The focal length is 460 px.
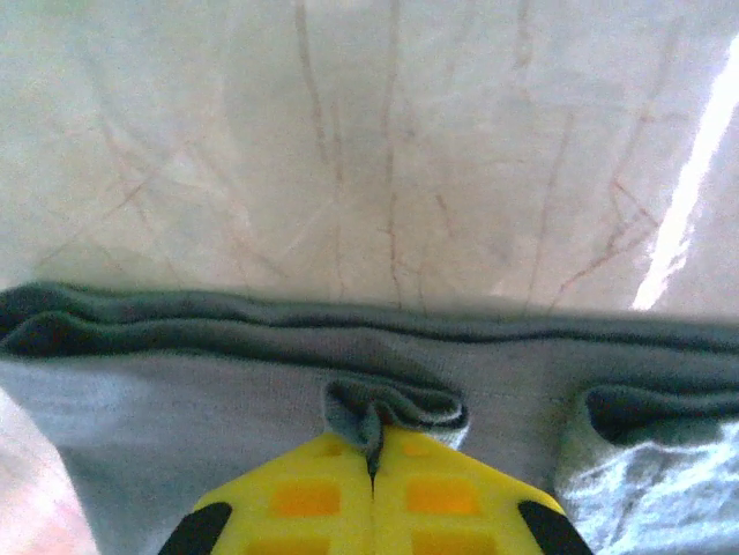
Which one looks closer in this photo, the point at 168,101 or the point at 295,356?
the point at 168,101

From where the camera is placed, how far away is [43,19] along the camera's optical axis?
0.195ft

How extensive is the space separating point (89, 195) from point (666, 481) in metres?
0.11

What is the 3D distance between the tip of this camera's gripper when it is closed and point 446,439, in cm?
1.5

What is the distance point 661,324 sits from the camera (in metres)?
0.07

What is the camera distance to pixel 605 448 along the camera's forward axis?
77mm

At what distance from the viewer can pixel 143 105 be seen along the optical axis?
0.07 m

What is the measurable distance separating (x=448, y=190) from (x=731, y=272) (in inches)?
1.76

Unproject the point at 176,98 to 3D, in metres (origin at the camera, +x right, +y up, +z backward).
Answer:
(-0.026, 0.025, -0.063)

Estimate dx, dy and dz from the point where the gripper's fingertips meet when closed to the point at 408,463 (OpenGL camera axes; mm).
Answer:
(6, 5, 20)

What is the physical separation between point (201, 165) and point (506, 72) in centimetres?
4.5

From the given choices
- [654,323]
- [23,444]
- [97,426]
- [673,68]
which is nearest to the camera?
[673,68]

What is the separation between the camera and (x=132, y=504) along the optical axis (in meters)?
0.12

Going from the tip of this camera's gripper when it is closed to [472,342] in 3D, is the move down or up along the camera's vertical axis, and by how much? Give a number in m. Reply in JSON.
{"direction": "up", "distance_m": 0.024}

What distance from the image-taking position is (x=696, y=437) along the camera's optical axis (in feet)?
0.24

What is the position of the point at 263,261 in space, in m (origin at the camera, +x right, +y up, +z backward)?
(-0.017, 0.003, -0.079)

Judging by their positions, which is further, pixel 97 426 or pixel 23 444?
pixel 23 444

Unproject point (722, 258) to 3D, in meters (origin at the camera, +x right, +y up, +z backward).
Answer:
(0.053, 0.003, -0.067)

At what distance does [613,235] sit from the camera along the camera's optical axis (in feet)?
0.22

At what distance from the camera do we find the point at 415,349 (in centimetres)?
8.1

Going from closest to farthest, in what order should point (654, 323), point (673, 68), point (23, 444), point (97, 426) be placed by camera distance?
point (673, 68)
point (654, 323)
point (97, 426)
point (23, 444)

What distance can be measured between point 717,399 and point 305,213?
7.5cm

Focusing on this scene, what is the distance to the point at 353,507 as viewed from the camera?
61 millimetres

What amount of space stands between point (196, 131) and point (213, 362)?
4.3 centimetres

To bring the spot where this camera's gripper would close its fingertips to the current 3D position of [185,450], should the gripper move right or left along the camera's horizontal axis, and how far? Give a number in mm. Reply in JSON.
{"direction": "left", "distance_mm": 43}

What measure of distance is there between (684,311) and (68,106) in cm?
10.1
